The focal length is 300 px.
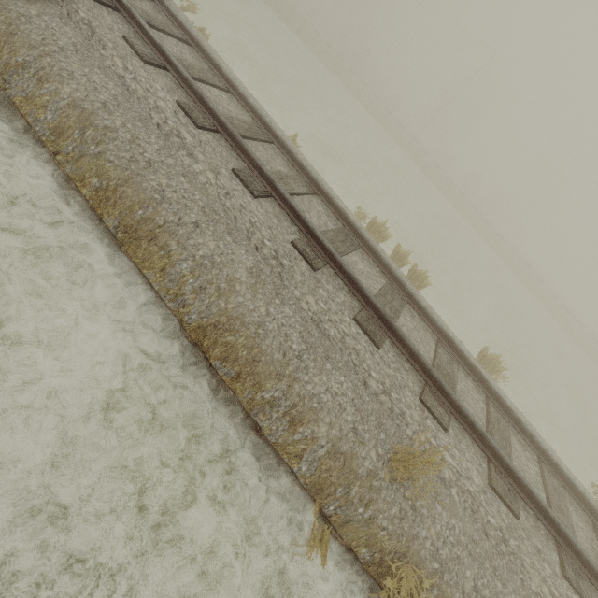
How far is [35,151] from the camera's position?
139 inches

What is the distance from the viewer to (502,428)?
5.13 m

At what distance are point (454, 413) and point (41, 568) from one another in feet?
15.3

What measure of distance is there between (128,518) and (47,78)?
4931 mm

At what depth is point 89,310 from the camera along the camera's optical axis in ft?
10.7

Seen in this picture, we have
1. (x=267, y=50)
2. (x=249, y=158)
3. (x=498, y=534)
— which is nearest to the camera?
(x=498, y=534)

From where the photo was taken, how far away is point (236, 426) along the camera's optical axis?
10.5ft

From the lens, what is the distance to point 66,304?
322 centimetres

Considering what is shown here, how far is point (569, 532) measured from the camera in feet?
13.6

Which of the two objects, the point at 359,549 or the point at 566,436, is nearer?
the point at 359,549

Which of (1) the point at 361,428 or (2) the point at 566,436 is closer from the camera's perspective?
(1) the point at 361,428

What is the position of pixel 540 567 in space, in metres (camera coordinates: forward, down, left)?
(3.71, 3.33, -2.99)

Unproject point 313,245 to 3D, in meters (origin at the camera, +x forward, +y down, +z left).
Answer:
(4.59, -0.82, -0.22)

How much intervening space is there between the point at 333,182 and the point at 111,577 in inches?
462

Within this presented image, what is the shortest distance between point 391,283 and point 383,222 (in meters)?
2.49

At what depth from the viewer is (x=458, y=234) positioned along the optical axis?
76.0 feet

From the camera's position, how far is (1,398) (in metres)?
2.54

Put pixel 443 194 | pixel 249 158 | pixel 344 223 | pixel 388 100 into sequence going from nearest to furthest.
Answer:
pixel 249 158
pixel 344 223
pixel 443 194
pixel 388 100

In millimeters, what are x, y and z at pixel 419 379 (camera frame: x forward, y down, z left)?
(4414, 1193, -1773)

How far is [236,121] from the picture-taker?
553 cm

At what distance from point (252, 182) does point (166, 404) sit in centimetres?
327

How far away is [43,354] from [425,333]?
5.51m
